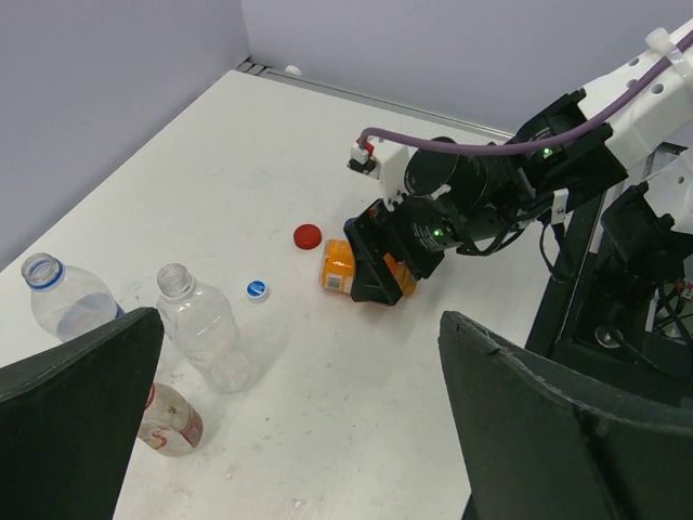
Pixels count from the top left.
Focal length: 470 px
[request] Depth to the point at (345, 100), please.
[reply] 0.882 m
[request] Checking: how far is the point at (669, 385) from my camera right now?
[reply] 0.526 m
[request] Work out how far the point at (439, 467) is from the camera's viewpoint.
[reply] 0.487 m
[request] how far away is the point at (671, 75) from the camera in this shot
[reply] 0.353 m
